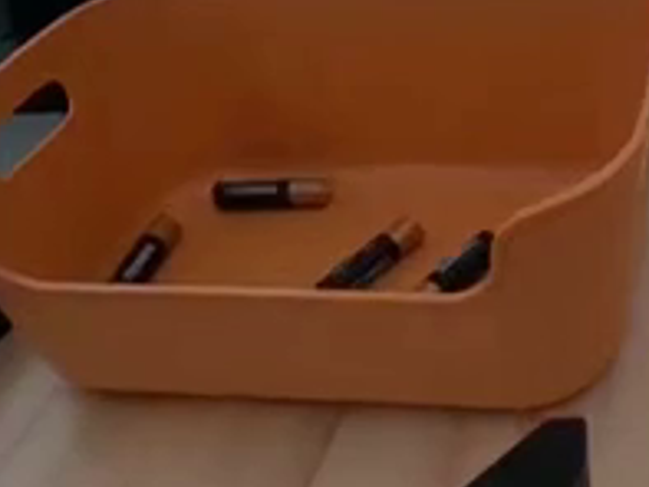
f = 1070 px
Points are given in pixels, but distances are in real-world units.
Between the point at (225, 419) and the point at (248, 57), how far is it?

14.6cm

Does the gap between the lens and the point at (551, 333) exceed 50cm? Answer yes or no.

no

Depth reading at the point at (340, 317)?

28.7cm

From this vantage point, how far off is the point at (594, 241)?

26.3cm

